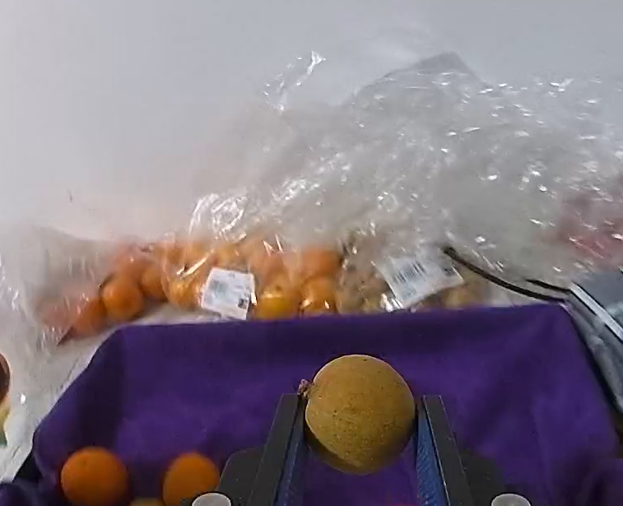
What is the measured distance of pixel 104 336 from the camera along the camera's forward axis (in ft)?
1.47

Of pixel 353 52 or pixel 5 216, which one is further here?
pixel 5 216

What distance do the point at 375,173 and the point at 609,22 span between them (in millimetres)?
250

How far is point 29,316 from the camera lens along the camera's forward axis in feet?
1.20

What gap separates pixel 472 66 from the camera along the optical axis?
0.40 meters

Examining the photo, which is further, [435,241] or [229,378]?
[435,241]

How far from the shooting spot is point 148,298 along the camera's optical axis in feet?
1.57

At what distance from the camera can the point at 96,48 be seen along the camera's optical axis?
18.06 inches

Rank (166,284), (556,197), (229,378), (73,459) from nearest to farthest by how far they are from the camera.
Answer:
(73,459), (229,378), (556,197), (166,284)

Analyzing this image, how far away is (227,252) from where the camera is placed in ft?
1.46

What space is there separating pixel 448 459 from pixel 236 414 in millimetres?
244

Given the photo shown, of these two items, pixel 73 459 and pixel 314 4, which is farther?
pixel 314 4

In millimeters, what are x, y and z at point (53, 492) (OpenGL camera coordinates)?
(-155, -136, -246)

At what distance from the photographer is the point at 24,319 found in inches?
13.95

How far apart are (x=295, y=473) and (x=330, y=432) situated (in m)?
0.01

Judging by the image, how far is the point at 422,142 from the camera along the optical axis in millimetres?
407

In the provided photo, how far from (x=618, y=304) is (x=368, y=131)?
0.26 metres

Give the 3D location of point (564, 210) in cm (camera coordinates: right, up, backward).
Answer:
(20.0, 3.6, -36.8)

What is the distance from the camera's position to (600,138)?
0.36 meters

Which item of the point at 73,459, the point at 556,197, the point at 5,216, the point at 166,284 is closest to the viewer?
the point at 73,459

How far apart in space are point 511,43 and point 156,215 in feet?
1.27

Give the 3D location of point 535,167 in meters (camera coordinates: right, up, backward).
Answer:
(0.183, 0.073, -0.386)

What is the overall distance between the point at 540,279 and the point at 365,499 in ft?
0.64
